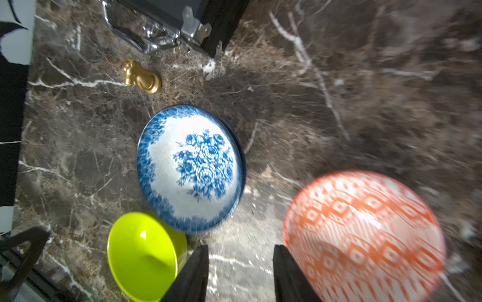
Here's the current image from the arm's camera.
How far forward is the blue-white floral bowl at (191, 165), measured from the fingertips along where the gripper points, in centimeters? That'd be 12.2 cm.
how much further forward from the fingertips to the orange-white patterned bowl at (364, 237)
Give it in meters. Something like 0.059 m.
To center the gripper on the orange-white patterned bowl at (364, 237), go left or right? Right, no doubt.
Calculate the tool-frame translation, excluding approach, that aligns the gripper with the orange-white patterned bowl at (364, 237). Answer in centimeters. The alignment correction needed for the orange-white patterned bowl at (364, 237) in the gripper frame is 12.8 cm to the right and 6.0 cm down.
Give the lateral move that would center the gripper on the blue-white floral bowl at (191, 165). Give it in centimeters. For the blue-white floral bowl at (191, 165): 6.1 cm to the left.
